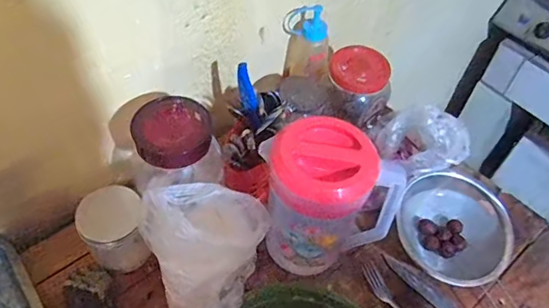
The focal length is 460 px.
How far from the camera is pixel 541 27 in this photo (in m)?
1.35

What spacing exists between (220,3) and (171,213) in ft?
1.09

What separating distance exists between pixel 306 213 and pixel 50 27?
363 millimetres

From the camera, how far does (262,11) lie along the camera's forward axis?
2.442 ft

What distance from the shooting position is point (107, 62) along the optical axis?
1.981 feet

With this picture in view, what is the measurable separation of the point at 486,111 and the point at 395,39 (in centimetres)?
74.3

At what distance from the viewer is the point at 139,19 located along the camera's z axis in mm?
601

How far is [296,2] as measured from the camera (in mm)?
785

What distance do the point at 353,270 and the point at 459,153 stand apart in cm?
25.0

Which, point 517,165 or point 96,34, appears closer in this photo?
point 96,34

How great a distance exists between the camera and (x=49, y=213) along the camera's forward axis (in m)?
0.73

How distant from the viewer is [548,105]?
1405 millimetres

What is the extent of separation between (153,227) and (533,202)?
5.526 ft

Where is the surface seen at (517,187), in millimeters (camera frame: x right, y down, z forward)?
(943, 131, 1786)

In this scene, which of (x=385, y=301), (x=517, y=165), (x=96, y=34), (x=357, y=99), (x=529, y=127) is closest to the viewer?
(x=96, y=34)

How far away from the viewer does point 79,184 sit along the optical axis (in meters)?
0.68

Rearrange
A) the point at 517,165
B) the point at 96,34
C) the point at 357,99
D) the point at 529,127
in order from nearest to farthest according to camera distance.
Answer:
the point at 96,34 < the point at 357,99 < the point at 529,127 < the point at 517,165

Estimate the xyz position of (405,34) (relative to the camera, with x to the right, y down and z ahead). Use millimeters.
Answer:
(625, -571, 2189)

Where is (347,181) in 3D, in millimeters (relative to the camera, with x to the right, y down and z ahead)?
(85, 32, 534)

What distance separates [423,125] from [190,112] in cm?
36.2

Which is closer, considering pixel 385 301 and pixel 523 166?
pixel 385 301

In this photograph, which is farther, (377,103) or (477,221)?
(377,103)

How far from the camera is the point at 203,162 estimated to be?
732 mm
